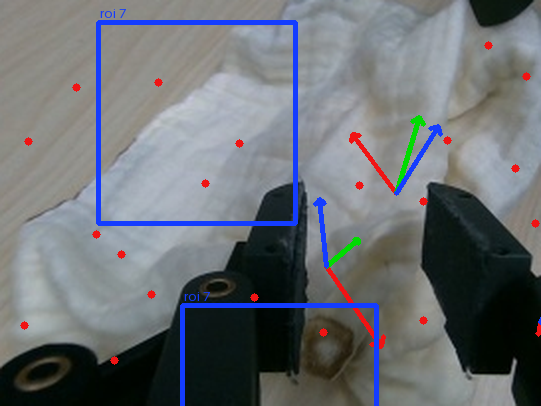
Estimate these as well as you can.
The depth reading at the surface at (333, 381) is 13.8cm.
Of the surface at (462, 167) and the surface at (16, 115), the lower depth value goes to the surface at (462, 167).
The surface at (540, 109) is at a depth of 12.2cm.
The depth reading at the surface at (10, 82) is 23.7cm.
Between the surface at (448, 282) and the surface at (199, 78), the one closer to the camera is the surface at (448, 282).
